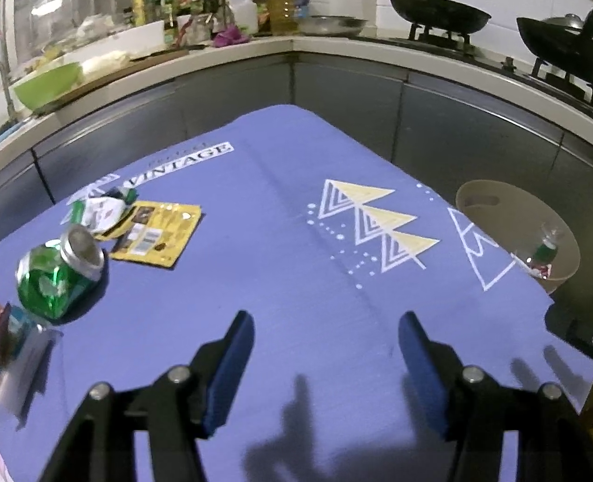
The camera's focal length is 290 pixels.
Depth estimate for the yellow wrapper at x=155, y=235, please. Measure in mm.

272 mm

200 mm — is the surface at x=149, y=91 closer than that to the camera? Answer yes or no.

no

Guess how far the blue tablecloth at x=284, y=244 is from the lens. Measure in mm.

259 mm

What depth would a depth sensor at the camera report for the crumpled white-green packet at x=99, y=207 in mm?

288 mm

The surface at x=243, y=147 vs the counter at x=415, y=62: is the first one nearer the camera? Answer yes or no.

yes

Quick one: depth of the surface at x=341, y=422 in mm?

153 mm

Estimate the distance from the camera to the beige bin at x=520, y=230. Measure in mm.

381 mm

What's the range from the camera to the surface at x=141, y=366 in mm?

179 mm

